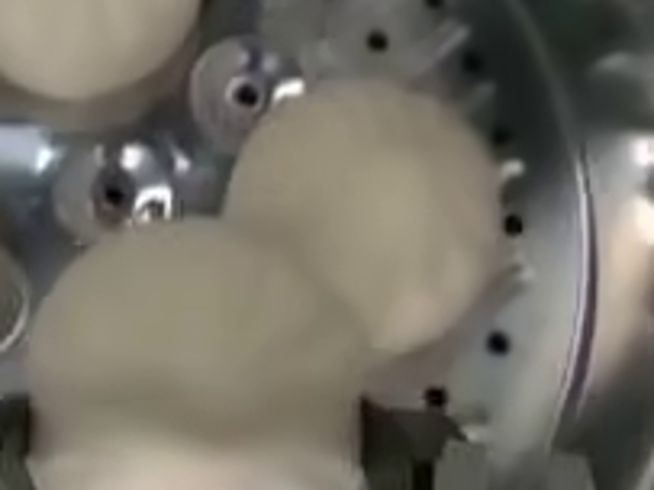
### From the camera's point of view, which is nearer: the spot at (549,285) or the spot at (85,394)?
the spot at (85,394)

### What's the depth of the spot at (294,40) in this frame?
0.325 m

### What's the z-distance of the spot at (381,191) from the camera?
0.278 m

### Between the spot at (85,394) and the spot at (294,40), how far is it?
0.139 m

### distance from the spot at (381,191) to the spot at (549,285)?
0.068 m

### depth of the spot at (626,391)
0.276 m

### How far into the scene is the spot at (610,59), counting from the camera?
0.299 m

